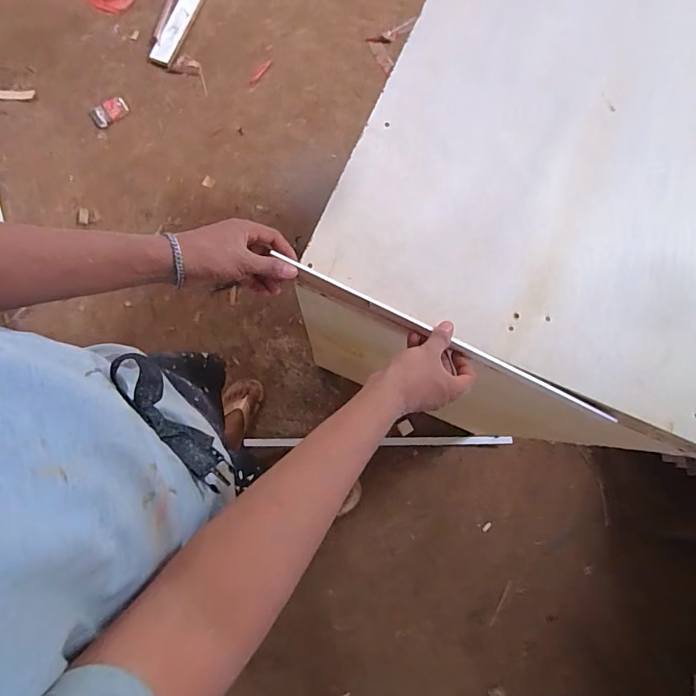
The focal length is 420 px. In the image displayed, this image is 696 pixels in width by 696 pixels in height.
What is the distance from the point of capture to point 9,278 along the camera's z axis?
360mm

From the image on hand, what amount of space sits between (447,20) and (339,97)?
1.198m

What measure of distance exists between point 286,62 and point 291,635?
2.057 metres

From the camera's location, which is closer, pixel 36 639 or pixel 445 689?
pixel 36 639

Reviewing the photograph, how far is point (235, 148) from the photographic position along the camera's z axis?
65.37 inches

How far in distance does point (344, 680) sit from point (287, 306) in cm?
120.0

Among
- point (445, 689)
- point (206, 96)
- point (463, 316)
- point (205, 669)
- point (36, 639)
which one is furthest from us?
point (206, 96)

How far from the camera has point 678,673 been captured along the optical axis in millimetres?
1266

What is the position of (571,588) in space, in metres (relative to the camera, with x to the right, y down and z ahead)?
(0.724, 0.780, 1.349)

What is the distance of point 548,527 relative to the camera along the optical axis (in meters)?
1.376

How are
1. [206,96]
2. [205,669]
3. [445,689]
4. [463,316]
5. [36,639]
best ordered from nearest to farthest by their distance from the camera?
[36,639], [205,669], [463,316], [445,689], [206,96]

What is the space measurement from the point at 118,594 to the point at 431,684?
1.371m

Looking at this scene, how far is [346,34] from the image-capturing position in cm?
174.0

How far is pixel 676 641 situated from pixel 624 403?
1319mm

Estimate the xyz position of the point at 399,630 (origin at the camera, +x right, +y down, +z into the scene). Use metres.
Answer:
(0.159, 0.881, 1.296)

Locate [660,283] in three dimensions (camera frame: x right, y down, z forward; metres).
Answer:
(0.412, -0.085, 0.549)

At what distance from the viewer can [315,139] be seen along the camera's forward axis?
63.14 inches

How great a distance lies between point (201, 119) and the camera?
66.26 inches

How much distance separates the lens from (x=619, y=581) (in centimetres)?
134.9

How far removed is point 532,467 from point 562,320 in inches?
40.42

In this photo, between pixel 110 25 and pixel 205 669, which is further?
pixel 110 25

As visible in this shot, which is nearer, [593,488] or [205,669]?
[205,669]

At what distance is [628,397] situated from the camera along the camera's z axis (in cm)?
50.8
